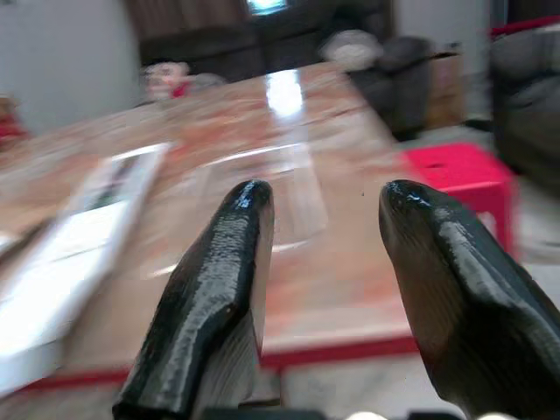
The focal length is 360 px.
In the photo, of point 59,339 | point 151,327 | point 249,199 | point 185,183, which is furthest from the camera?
point 185,183

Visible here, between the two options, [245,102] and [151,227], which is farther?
[245,102]

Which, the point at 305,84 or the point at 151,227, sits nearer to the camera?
the point at 151,227

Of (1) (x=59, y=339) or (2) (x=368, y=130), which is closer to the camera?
(1) (x=59, y=339)

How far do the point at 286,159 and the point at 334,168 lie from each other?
0.060 metres

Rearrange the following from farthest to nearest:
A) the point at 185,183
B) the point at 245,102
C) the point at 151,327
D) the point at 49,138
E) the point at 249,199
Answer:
the point at 49,138 → the point at 245,102 → the point at 185,183 → the point at 249,199 → the point at 151,327

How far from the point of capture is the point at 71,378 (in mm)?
197

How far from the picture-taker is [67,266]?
0.231 metres

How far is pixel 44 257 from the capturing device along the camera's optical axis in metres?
0.250

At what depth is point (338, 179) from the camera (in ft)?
1.056

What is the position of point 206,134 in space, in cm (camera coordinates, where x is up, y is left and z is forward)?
(11.4, 11.5, 56.4)

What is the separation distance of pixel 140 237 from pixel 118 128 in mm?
584

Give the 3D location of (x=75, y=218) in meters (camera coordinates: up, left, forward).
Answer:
(-0.011, 0.173, 0.300)

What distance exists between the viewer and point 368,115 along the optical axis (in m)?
0.461

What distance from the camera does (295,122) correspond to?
1.667 ft

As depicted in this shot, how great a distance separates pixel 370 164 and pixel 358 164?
0.042 ft

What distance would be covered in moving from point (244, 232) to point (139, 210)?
33.0cm

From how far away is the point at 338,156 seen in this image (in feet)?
1.211

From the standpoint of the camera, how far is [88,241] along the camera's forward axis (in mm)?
255

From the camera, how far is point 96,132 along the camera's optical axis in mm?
827

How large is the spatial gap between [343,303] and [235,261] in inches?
5.83

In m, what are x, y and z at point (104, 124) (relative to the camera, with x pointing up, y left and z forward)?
(0.204, 0.438, 0.887)

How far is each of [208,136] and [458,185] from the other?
590 millimetres
